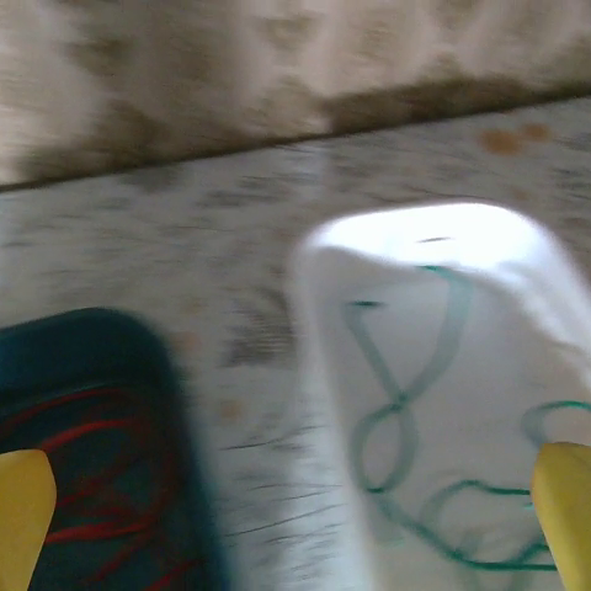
the teal plastic tray at (137, 339) left or right of hand: left
the teal plastic tray at (137, 339) along-axis offset from the gripper tips (cm): 15.1
